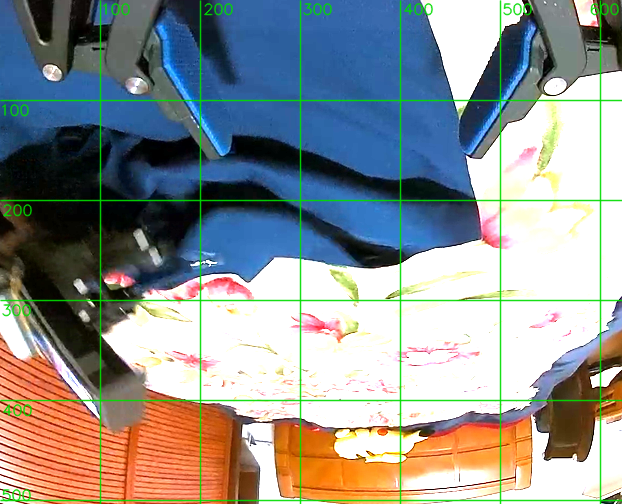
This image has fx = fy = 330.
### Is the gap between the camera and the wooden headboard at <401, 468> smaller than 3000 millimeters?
yes

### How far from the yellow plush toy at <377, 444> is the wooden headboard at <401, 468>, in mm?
261 millimeters

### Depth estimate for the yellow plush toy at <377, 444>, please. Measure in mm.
1243 millimeters

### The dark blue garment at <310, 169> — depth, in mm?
175 millimeters

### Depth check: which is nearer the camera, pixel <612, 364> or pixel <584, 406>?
pixel <584, 406>

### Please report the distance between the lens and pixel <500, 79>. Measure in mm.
70 millimeters

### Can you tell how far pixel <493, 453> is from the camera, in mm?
1161 millimeters

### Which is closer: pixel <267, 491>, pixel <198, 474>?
pixel <198, 474>

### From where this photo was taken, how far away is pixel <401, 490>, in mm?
1259 millimeters

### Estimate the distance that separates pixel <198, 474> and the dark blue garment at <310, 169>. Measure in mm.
1472 millimeters

